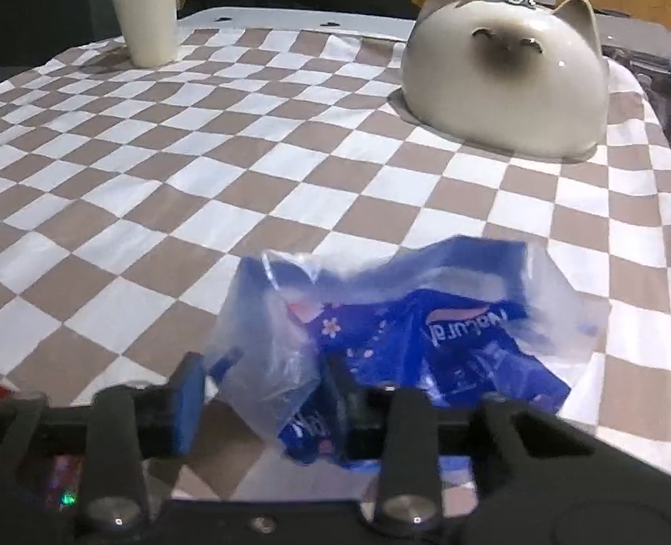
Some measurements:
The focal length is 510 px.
* **viewer distance to the white cup at pixel (146, 20):** 47.7 cm
* **the point at (79, 317) camera distance:** 21.4 cm
* **measured distance the white cup at pixel (146, 20) to the point at (546, 130):** 42.4 cm
